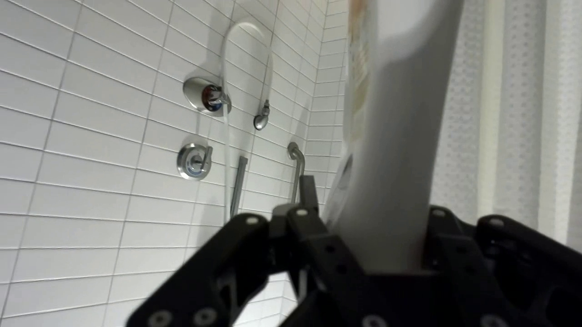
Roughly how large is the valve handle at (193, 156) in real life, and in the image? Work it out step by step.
Actual span ≈ 12.1 cm
Edge pixels: (192, 179), (195, 143)
Span in the image = √((195 - 192)² + (179 - 143)²) = 36 px
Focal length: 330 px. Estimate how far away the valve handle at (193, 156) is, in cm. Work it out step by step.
Distance = focal length · actual span / span in the image = 330 · 12.1 / 36 = 110.9 cm
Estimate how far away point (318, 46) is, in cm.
177.0
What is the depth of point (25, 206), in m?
0.74
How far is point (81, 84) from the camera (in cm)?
83.5
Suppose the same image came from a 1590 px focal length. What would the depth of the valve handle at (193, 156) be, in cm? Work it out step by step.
Distance = focal length · actual span / span in the image = 1590 · 12.1 / 36 = 534.4 cm
